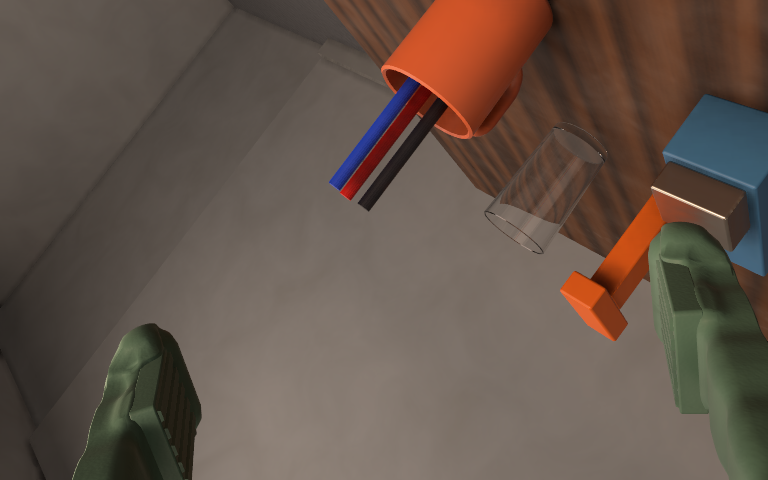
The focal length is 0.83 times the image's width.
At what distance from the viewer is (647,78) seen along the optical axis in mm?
437

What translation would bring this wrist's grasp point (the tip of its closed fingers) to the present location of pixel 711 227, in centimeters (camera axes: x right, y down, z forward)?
(19.4, -3.1, 22.0)

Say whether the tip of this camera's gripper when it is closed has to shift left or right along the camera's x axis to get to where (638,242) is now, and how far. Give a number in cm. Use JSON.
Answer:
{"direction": "right", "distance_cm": 16.8}

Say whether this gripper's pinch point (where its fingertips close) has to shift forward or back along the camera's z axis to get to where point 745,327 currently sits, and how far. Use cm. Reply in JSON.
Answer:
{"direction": "back", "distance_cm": 5.2}

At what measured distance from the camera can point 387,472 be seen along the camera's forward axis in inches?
108.85

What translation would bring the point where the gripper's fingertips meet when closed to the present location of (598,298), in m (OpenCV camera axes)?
(0.132, 0.015, 0.244)

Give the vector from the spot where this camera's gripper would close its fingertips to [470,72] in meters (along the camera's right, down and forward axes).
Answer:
(0.048, -0.132, 0.241)

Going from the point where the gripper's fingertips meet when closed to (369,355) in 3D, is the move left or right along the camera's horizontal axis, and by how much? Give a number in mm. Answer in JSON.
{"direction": "left", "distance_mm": 77}

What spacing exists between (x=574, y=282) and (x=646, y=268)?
0.213 ft

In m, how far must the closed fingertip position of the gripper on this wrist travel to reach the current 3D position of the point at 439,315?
2.812

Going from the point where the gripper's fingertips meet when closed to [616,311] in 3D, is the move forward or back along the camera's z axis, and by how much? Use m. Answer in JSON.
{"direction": "forward", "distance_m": 0.273}

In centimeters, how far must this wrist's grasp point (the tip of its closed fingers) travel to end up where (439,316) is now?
281.0

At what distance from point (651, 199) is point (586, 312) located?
3.69 inches

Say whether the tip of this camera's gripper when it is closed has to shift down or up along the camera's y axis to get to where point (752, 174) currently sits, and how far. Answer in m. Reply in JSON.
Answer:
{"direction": "up", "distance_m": 0.061}

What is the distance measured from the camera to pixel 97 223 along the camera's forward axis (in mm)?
4933

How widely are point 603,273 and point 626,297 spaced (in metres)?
0.028

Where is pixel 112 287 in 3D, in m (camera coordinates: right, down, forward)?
(-1.903, 0.333, 4.499)

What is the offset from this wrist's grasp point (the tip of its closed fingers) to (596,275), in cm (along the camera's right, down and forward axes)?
(14.1, 0.1, 27.4)

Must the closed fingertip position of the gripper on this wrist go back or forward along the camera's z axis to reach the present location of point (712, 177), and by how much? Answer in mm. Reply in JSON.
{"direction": "forward", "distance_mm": 211}

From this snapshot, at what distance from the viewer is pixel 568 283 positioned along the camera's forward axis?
0.432 m
